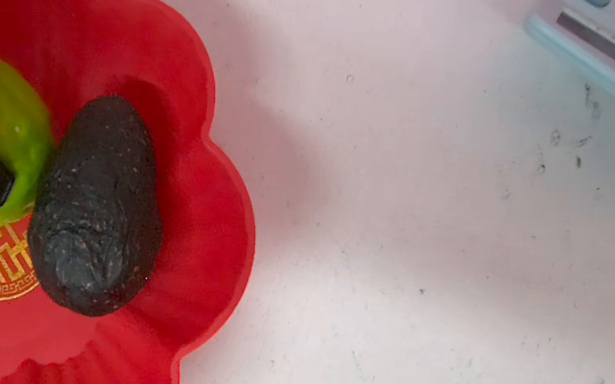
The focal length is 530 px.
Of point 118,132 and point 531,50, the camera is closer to point 118,132.
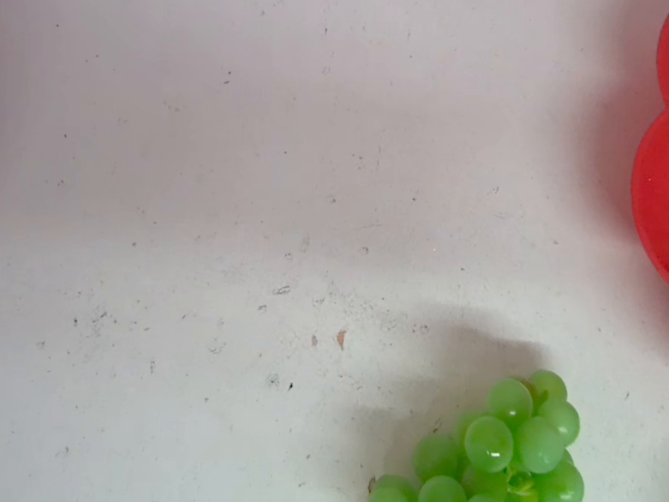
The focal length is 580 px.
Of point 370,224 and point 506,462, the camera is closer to point 506,462.
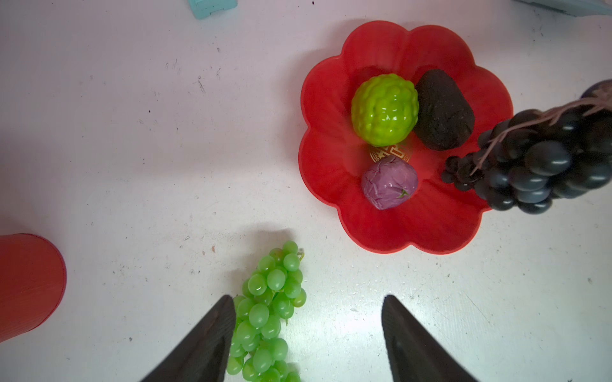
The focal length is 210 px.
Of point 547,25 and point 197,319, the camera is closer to point 197,319.
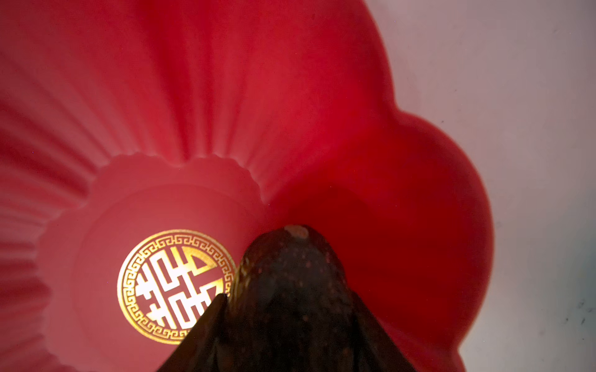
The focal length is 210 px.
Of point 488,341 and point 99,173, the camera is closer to point 99,173.
